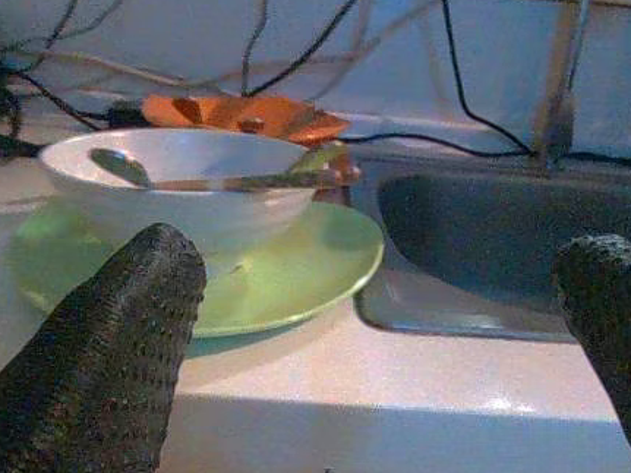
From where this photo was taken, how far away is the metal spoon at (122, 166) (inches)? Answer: The camera is separated from the metal spoon at (122, 166) by 13.2 in.
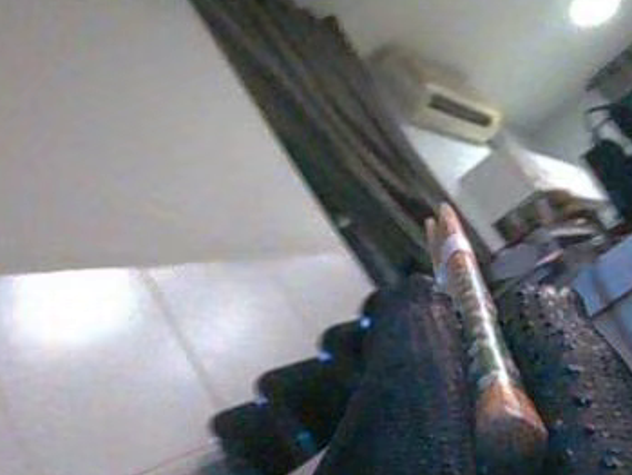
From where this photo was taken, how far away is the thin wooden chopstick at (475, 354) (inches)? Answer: The camera is separated from the thin wooden chopstick at (475, 354) by 3.1 in.
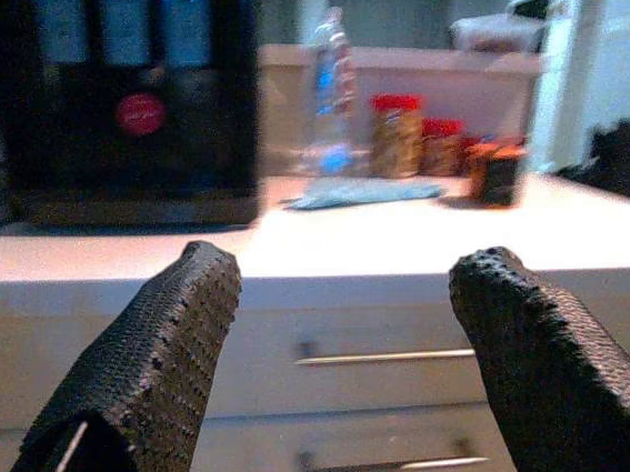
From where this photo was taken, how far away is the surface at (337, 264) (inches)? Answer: The camera is separated from the surface at (337, 264) by 16.7 in.
